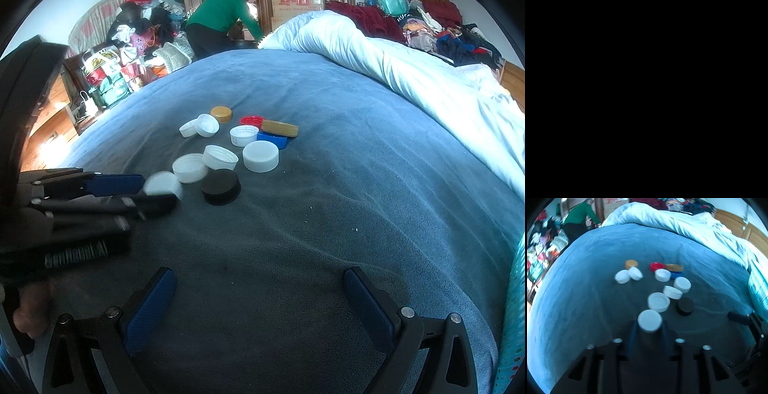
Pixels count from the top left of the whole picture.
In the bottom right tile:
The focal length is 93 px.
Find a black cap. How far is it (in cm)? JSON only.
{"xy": [685, 305], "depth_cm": 14.0}
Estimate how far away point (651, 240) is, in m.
0.343
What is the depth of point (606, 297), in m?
0.158
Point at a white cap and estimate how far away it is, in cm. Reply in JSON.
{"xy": [649, 320], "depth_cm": 11.7}
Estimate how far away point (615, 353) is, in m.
0.063
